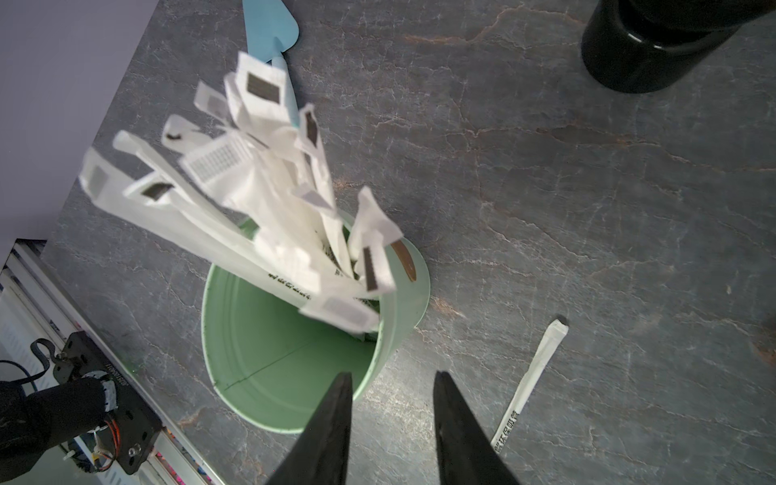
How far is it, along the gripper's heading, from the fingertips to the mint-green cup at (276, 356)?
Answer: Approx. 6.5 cm.
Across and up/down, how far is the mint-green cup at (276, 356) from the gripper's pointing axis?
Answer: Move the gripper 7.7 cm to the left and 6.0 cm down.
